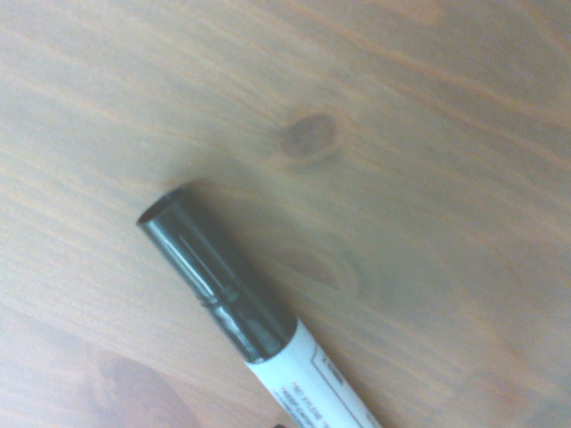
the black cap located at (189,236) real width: 1.2 centimetres
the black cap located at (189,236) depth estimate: 10.6 centimetres
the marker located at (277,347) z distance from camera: 11.5 centimetres
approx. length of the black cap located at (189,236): 4.1 centimetres
